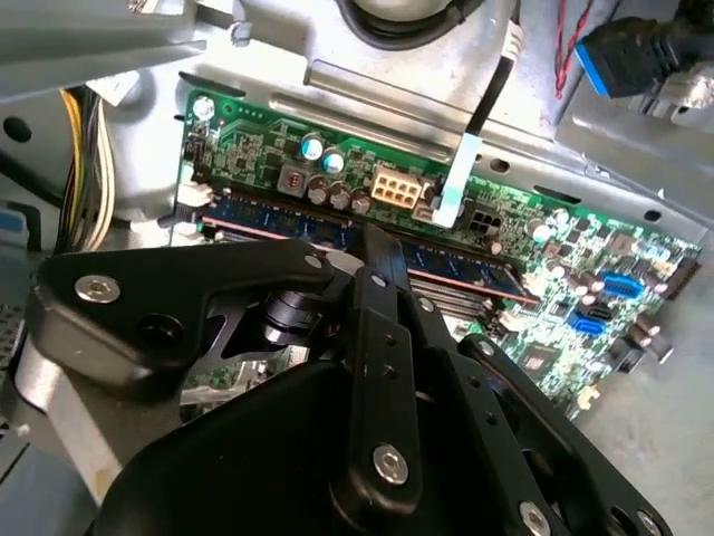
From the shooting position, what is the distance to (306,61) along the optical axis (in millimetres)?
165

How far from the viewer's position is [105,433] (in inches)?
2.39

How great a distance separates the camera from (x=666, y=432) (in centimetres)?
21.4

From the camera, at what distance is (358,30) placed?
0.539 ft

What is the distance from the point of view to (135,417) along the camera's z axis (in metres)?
0.065

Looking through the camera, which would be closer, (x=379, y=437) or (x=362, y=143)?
(x=379, y=437)

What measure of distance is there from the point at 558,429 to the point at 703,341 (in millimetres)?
165

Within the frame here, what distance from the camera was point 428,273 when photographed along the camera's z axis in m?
0.172

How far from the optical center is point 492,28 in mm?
174

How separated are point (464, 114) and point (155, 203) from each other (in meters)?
0.140

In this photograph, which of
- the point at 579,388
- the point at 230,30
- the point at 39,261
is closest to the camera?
the point at 230,30

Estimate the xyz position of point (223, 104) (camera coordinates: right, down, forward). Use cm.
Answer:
(-5.0, -6.2, 16.7)

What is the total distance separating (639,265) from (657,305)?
0.103 ft

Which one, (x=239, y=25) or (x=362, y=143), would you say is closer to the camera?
(x=239, y=25)

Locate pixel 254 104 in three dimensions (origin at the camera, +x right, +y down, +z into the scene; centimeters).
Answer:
(-3.9, -6.3, 17.0)

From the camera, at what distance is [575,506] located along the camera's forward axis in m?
0.082

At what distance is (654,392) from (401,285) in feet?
0.588

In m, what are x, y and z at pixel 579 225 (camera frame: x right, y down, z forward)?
(0.103, -0.019, 0.203)

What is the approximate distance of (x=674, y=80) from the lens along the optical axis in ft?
0.402

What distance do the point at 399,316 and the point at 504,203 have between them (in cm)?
10.1

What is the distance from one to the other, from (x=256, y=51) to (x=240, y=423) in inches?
5.61

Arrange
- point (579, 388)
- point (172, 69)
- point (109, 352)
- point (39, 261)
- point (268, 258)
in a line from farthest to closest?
point (579, 388), point (39, 261), point (172, 69), point (268, 258), point (109, 352)
